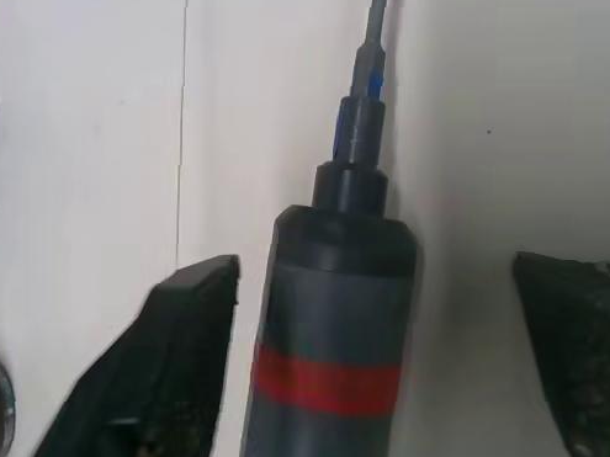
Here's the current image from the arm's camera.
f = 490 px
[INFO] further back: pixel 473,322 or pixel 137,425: pixel 473,322
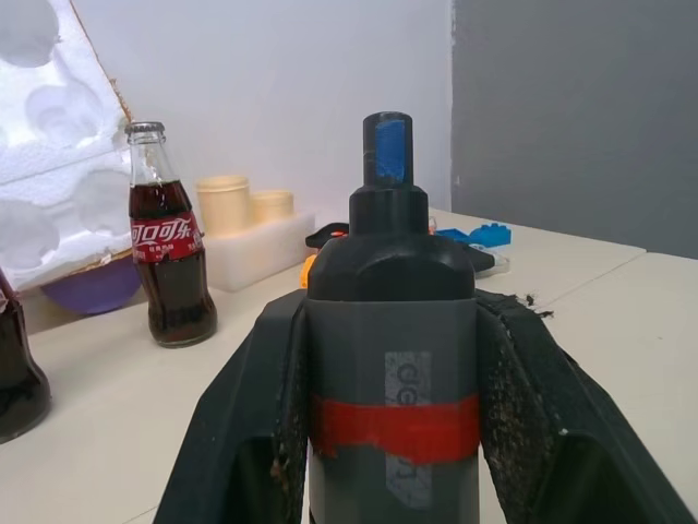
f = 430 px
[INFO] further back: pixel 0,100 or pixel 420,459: pixel 0,100
